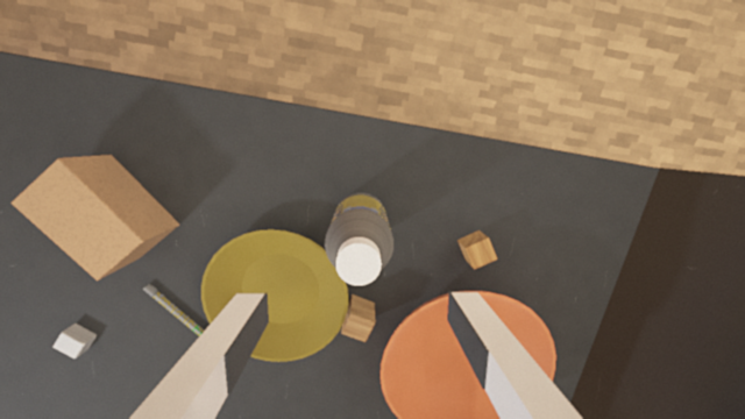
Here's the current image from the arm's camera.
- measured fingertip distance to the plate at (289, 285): 9.3 inches
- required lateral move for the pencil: left
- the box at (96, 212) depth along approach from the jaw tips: 6.0 inches
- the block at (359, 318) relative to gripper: left by 0.1 inches, down by 4.2 inches and forward by 6.7 inches
